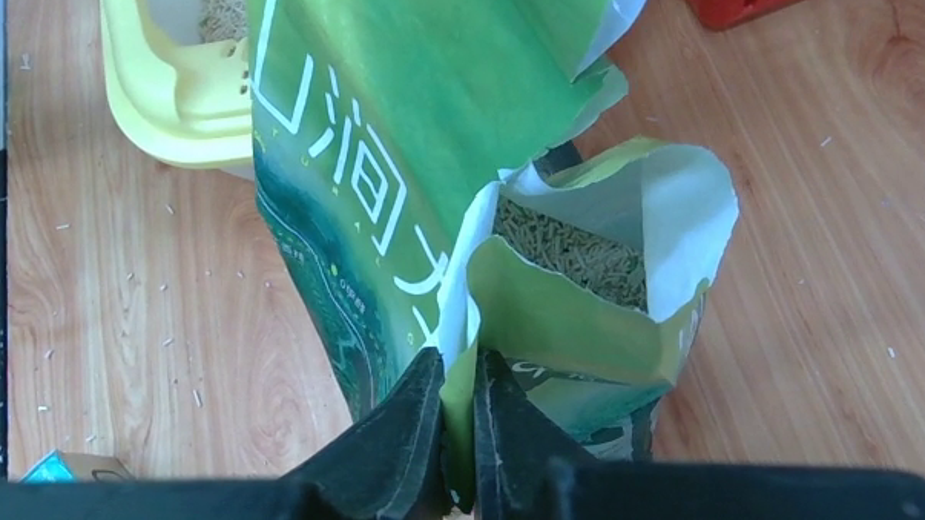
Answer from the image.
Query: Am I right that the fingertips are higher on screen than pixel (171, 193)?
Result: no
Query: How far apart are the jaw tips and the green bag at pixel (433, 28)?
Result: 7.6 centimetres
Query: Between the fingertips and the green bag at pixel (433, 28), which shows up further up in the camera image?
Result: the green bag at pixel (433, 28)
